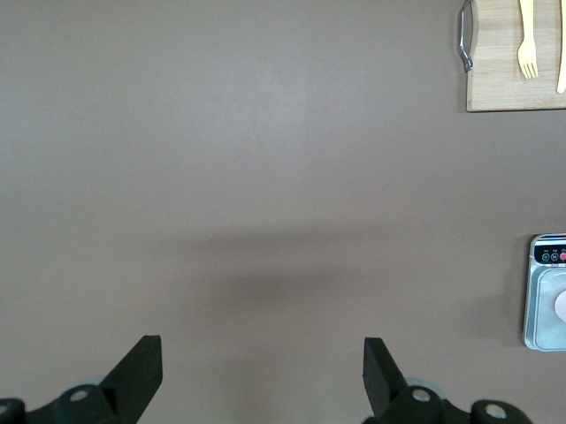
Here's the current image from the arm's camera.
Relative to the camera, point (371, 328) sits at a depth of 590 millimetres.
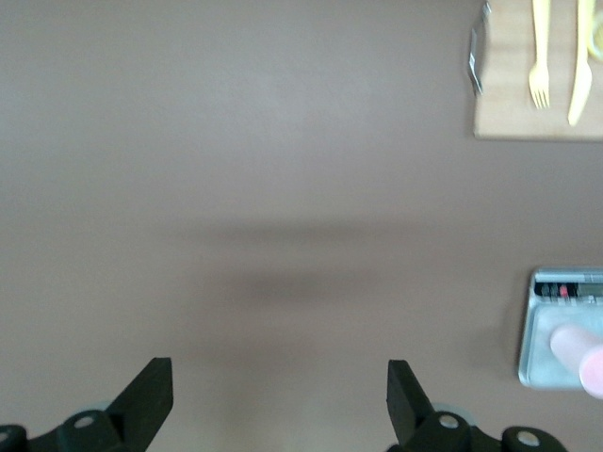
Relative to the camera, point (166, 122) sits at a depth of 525 millimetres.
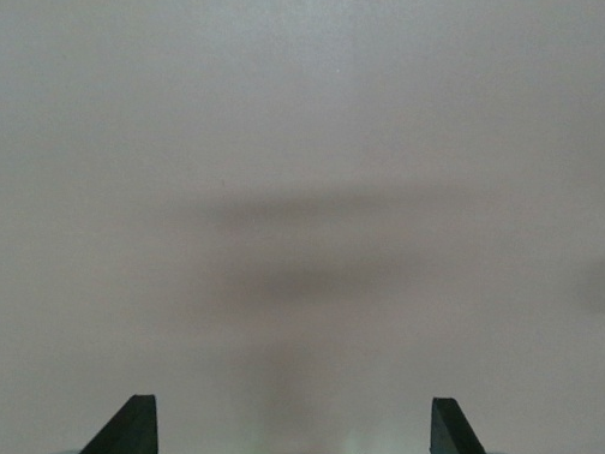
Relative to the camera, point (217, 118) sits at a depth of 529 millimetres.
